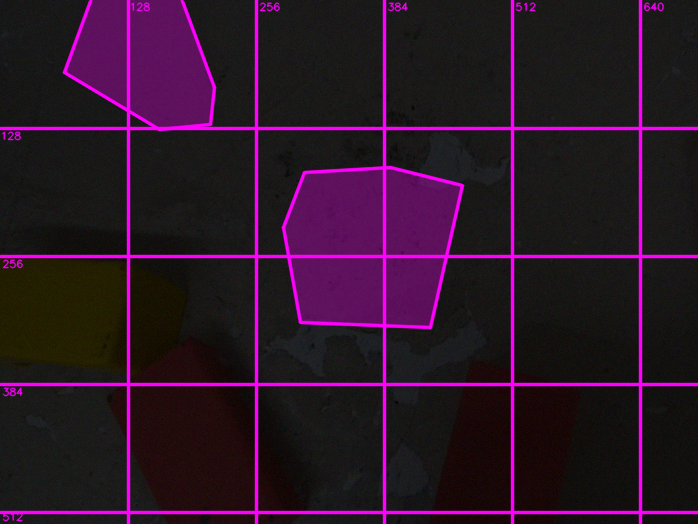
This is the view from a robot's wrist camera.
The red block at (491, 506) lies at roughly 13.5 centimeters from the camera.
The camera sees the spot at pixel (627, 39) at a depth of 19.5 centimeters.
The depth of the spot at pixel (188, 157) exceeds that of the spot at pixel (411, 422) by 5.4 centimeters.
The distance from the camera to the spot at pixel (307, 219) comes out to 20.7 centimeters.
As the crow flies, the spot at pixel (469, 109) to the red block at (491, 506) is 12.8 centimeters.
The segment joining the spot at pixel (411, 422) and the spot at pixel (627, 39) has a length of 14.8 centimeters.
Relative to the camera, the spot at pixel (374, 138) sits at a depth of 21.0 centimeters.
